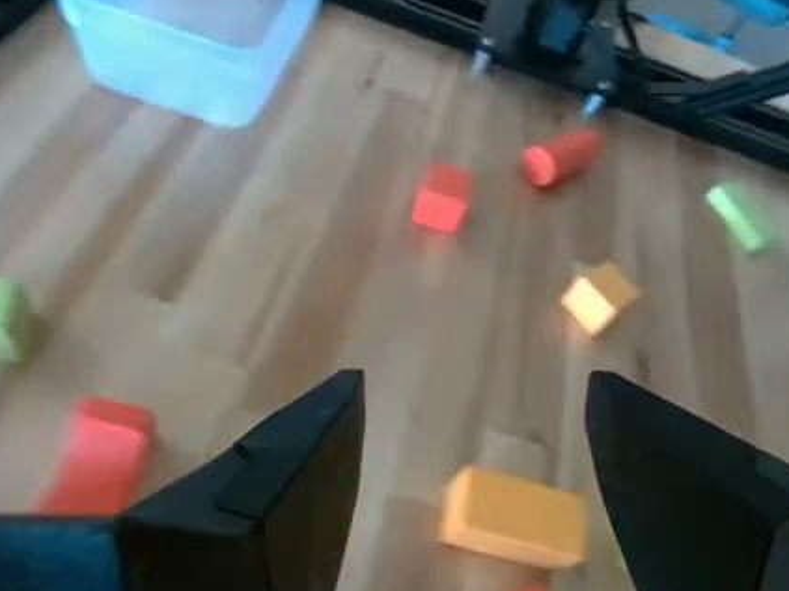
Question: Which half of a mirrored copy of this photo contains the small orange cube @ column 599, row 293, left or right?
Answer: Left

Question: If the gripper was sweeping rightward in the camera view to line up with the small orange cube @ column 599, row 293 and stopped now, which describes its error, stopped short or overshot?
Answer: Stopped short

